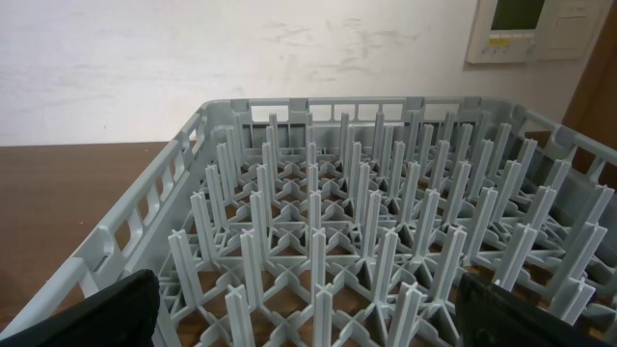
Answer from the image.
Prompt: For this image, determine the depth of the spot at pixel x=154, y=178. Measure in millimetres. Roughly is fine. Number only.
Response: 306

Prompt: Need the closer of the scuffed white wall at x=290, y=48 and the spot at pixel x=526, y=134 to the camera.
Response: spot at pixel x=526, y=134

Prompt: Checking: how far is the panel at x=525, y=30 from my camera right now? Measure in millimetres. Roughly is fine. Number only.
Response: 555

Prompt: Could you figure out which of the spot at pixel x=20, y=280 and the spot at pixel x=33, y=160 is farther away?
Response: spot at pixel x=33, y=160

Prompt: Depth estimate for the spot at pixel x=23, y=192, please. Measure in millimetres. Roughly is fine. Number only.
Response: 459

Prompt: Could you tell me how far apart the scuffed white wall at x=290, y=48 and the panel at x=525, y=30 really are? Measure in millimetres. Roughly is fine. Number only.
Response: 423

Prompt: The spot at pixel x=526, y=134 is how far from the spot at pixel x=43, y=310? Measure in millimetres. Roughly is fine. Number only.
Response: 566

